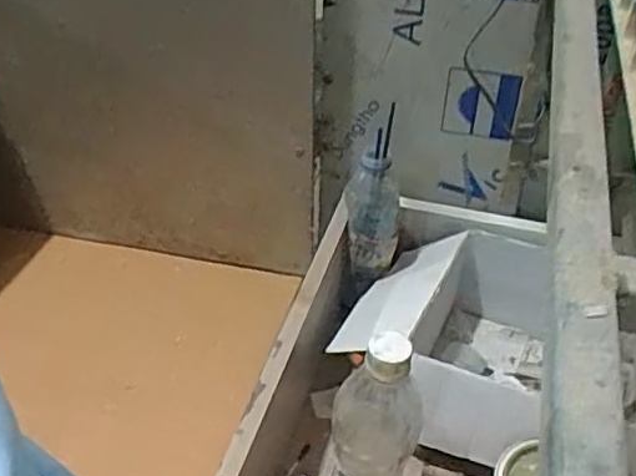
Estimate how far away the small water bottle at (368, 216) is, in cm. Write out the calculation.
Edges: (368, 153), (376, 279)
Real size ≈ 13.4 cm
Apparent size = √((376 - 368)² + (279 - 153)²) = 126 px
Focal length ≈ 710 px
Depth = focal length × real size / apparent size = 710 × 13.4 / 126 = 75.5 cm
